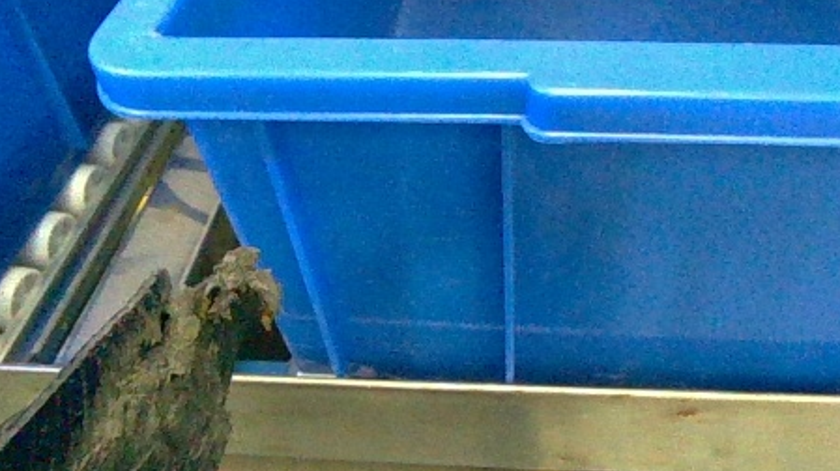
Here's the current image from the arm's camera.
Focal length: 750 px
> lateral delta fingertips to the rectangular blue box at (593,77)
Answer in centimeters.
Lining my fingers up with the rectangular blue box at (593,77) takes a sideways move of 1.4 centimeters to the right.
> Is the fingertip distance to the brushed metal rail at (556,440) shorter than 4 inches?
No.
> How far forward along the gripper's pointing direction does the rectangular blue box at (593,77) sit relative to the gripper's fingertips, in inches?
Depth-wise, along the approach, the rectangular blue box at (593,77) lies in front of the fingers by 3.1 inches.
